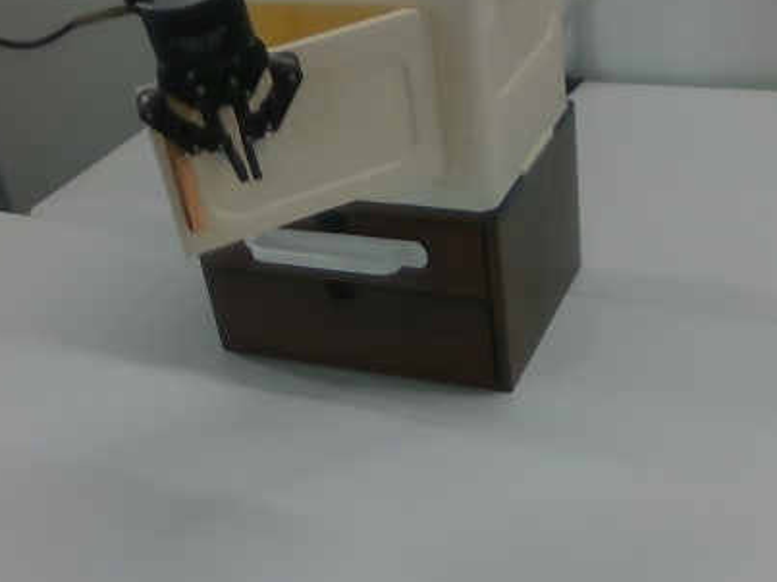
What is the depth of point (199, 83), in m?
0.878
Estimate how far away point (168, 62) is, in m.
0.849
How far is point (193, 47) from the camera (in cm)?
83.3
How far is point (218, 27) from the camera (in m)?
0.830
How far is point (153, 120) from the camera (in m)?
0.894
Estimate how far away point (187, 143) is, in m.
0.915
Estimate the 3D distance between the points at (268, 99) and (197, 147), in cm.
6.8
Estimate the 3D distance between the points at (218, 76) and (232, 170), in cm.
8.8
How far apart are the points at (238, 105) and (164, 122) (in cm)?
5.8
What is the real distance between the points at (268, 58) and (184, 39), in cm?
8.2
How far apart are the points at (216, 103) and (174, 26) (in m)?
0.088
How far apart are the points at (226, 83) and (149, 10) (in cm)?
8.3
